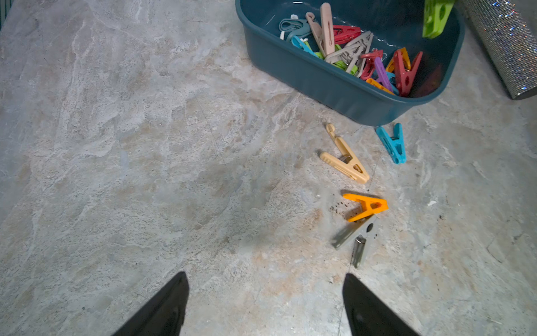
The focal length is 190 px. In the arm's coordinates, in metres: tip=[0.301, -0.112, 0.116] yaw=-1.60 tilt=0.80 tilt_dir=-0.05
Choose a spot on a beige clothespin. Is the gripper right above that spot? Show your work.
Beige clothespin: pixel (351, 167)
Going straight down, the gripper lands at: (263, 257)
Error right in the picture ≈ 0.100 m
Error up in the picture ≈ 0.089 m
Picture right, in the arm's axes = (cos(yaw), sin(yaw)) = (cos(-1.60), sin(-1.60)) = (-0.029, -1.000)
Picture up, in the arm's axes = (-sin(yaw), cos(yaw)) = (1.000, -0.029)
Move = error right · picture right + error up · picture up = 0.100 · (-0.029, -1.000) + 0.089 · (1.000, -0.029) = (0.086, -0.103) m
New position = tip + move = (0.301, -0.112) + (0.086, -0.103) = (0.387, -0.215) m
Distance to move = √(0.086² + (-0.103)²) = 0.134 m
Lined up (within 0.02 m)? 0.134 ≥ 0.02, so no
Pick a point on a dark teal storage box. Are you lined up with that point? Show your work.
Dark teal storage box: pixel (392, 18)
Going straight down, the gripper lands at: (263, 257)
Error right in the picture ≈ 0.180 m
Error up in the picture ≈ 0.287 m
Picture right, in the arm's axes = (cos(yaw), sin(yaw)) = (cos(-1.60), sin(-1.60)) = (-0.029, -1.000)
Picture up, in the arm's axes = (-sin(yaw), cos(yaw)) = (1.000, -0.029)
Move = error right · picture right + error up · picture up = 0.180 · (-0.029, -1.000) + 0.287 · (1.000, -0.029) = (0.282, -0.188) m
New position = tip + move = (0.301, -0.112) + (0.282, -0.188) = (0.583, -0.300) m
Distance to move = √(0.282² + (-0.188)²) = 0.339 m
Lined up (within 0.02 m)? 0.339 ≥ 0.02, so no
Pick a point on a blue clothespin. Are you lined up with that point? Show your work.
Blue clothespin: pixel (394, 144)
Going straight down, the gripper lands at: (263, 257)
Error right in the picture ≈ 0.159 m
Error up in the picture ≈ 0.119 m
Picture right, in the arm's axes = (cos(yaw), sin(yaw)) = (cos(-1.60), sin(-1.60)) = (-0.029, -1.000)
Picture up, in the arm's axes = (-sin(yaw), cos(yaw)) = (1.000, -0.029)
Move = error right · picture right + error up · picture up = 0.159 · (-0.029, -1.000) + 0.119 · (1.000, -0.029) = (0.114, -0.162) m
New position = tip + move = (0.301, -0.112) + (0.114, -0.162) = (0.415, -0.274) m
Distance to move = √(0.114² + (-0.162)²) = 0.198 m
Lined up (within 0.02 m)? 0.198 ≥ 0.02, so no
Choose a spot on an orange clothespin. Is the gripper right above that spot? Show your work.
Orange clothespin: pixel (373, 205)
Going straight down, the gripper lands at: (263, 257)
Error right in the picture ≈ 0.126 m
Error up in the picture ≈ 0.050 m
Picture right, in the arm's axes = (cos(yaw), sin(yaw)) = (cos(-1.60), sin(-1.60)) = (-0.029, -1.000)
Picture up, in the arm's axes = (-sin(yaw), cos(yaw)) = (1.000, -0.029)
Move = error right · picture right + error up · picture up = 0.126 · (-0.029, -1.000) + 0.050 · (1.000, -0.029) = (0.046, -0.127) m
New position = tip + move = (0.301, -0.112) + (0.046, -0.127) = (0.347, -0.239) m
Distance to move = √(0.046² + (-0.127)²) = 0.135 m
Lined up (within 0.02 m)? 0.135 ≥ 0.02, so no
